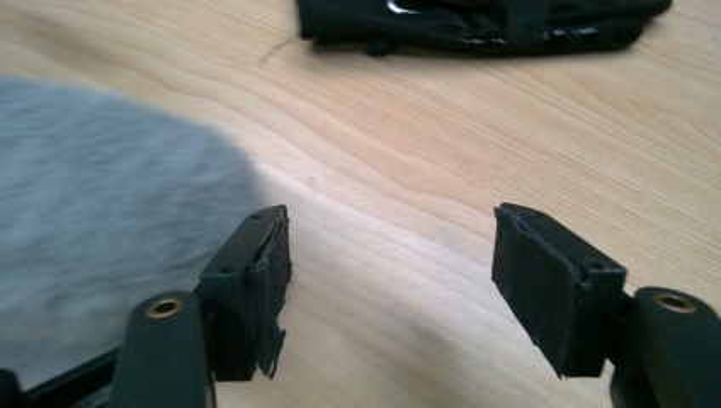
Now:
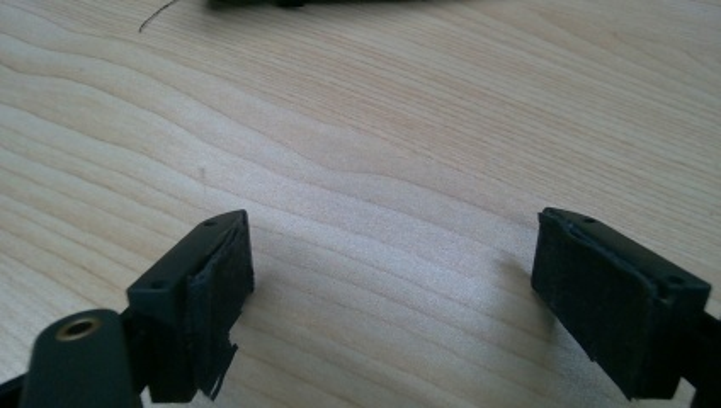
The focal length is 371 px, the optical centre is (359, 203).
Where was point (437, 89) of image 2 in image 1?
[490, 134]
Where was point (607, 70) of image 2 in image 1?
[627, 132]
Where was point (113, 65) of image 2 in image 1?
[241, 90]
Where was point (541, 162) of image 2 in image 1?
[568, 200]
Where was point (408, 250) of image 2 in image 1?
[464, 254]
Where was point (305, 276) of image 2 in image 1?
[388, 264]
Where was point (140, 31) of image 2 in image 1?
[260, 65]
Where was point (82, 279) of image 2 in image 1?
hidden
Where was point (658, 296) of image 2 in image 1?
on the gripper
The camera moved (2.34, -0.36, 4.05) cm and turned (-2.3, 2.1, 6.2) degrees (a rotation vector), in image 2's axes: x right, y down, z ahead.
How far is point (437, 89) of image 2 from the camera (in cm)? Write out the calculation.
In image 1: (490, 134)
Lens distortion: small
Without the rotation = (490, 134) rotated by (2.3, -2.1, -6.2) degrees = (467, 106)
Parallax in x = 467 − 437 = 30 px
Pixels from centre = 467 − 359 = 108 px
Depth = (focal length × move right − pixels from centre × move ahead) / parallax = (371 × 2.34 − 108 × 4.05) / 30 = (868.14 − 437.4) / 30 = 430.74 / 30 = 14.4 cm
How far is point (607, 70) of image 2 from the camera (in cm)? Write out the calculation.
In image 1: (627, 132)
Lens distortion: small
Without the rotation = (627, 132) rotated by (2.3, -2.1, -6.2) degrees = (600, 91)
Parallax in y = 91 − 70 = 21 px
Pixels from centre = 91 − 203 = -112 px
Depth = (focal length × move down − pixels from centre × move ahead) / parallax = (371 × (-0.36) − (-112) × 4.05) / 21 = (-133.56 − (-453.6)) / 21 = 320.04 / 21 = 15.2 cm
